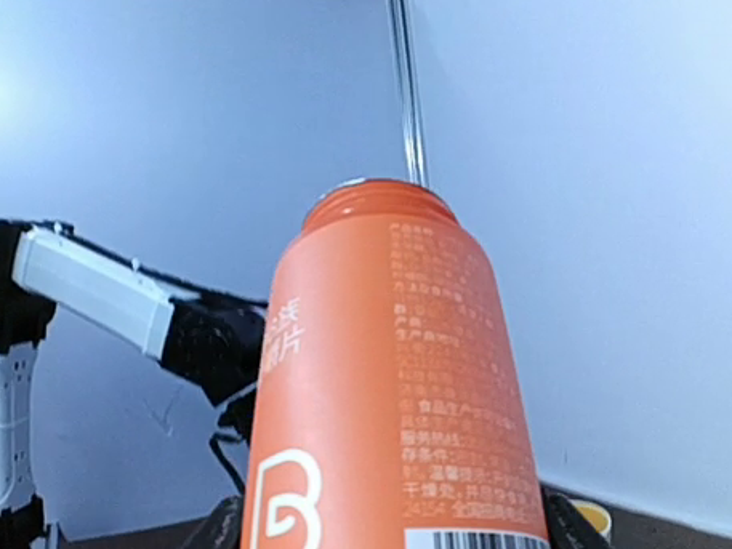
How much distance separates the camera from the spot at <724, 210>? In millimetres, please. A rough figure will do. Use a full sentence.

Seen from the camera, the spot at <724, 210> lies at a depth of 540 mm.

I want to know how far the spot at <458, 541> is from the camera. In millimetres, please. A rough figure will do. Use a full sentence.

The distance from the camera to the spot at <458, 541> is 65 mm.

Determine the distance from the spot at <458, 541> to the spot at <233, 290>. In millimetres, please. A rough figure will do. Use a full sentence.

The segment joining the spot at <458, 541> and the spot at <233, 290> has a length of 835 mm.

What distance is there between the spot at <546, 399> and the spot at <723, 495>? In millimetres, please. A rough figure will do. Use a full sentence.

As the crow flies, the spot at <546, 399> to the spot at <723, 495> is 323 mm.

